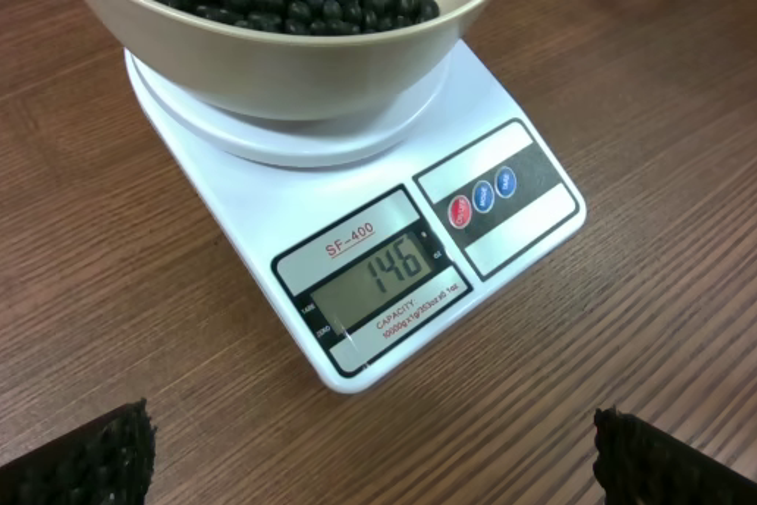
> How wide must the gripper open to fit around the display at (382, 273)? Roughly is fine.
roughly 0.02 m
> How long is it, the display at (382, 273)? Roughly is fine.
roughly 0.05 m
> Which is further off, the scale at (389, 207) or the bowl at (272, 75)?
the scale
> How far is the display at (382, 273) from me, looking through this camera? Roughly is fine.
roughly 0.20 m
